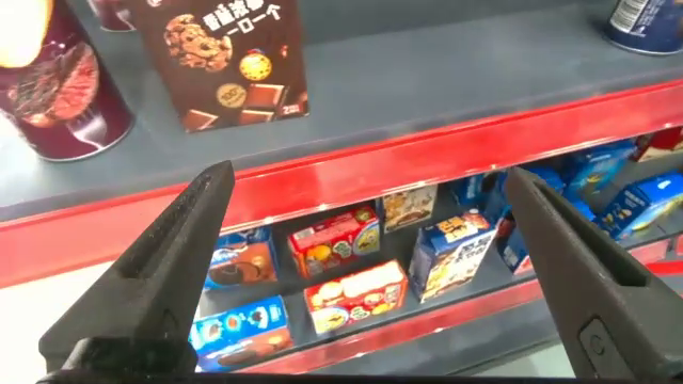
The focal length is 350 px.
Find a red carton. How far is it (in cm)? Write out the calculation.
Position in the image: (328, 244)
Edge pixels: (294, 257), (378, 225)
Apparent size = sqrt((378 - 294)**2 + (257 - 225)**2) = 90 px
Physical size ~ 15.7 cm
Distance = focal length * physical size / apparent size = 350 * 15.7 / 90 = 61.1 cm
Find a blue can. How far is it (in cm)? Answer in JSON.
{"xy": [644, 28], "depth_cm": 30.2}
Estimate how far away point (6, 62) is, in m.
0.184
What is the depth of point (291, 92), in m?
0.266
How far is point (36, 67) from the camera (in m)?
0.194
